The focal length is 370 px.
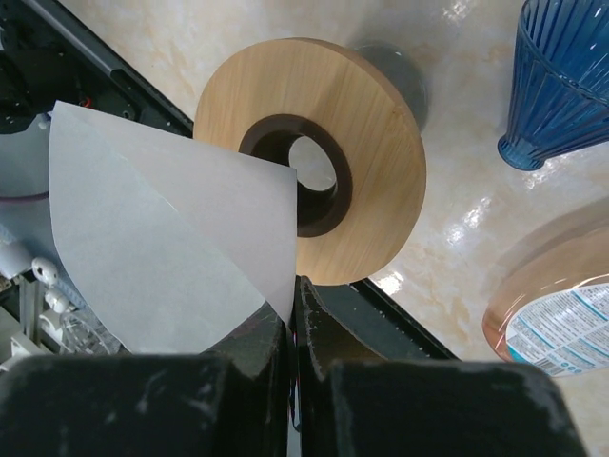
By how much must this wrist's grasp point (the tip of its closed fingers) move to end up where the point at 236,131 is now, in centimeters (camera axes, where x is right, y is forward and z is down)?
(-2.9, 2.9, -6.8)

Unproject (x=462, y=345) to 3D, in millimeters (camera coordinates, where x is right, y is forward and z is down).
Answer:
(152, 356, 109)

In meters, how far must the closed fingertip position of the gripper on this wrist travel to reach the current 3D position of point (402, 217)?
0.053

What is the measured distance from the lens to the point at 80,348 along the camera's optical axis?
732 mm

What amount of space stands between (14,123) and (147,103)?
12.2cm

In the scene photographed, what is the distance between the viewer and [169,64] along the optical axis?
0.353 meters

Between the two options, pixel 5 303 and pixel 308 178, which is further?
pixel 5 303

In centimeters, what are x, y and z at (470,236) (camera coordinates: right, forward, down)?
(13.5, 30.2, 0.4)

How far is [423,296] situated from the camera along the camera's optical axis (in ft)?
1.151

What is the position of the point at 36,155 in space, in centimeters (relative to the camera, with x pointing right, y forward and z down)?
(-38.7, 53.2, -11.0)

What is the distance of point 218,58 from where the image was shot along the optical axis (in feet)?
1.071

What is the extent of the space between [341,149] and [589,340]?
0.724ft

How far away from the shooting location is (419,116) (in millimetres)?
275

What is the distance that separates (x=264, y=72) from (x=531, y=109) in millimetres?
143

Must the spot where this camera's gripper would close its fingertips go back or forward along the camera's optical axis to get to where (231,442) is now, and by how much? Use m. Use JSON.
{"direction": "back", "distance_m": 0.115}

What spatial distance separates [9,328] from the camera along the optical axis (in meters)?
0.839

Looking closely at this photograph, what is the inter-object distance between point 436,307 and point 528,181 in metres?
0.143

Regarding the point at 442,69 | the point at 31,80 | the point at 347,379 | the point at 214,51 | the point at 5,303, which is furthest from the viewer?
the point at 5,303

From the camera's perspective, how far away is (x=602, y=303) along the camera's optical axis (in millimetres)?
229

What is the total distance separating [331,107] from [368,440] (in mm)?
139

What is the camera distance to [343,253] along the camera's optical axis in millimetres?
184

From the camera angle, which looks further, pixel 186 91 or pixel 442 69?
pixel 186 91

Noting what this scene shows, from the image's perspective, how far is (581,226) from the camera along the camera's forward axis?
260mm

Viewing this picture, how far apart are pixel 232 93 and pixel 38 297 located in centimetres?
77.6

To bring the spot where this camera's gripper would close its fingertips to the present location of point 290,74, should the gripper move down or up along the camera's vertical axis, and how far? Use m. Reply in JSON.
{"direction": "up", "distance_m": 0.084}

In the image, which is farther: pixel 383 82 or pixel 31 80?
pixel 31 80

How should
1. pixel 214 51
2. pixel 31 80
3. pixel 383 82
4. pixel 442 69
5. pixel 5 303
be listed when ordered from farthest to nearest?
pixel 5 303
pixel 31 80
pixel 214 51
pixel 442 69
pixel 383 82
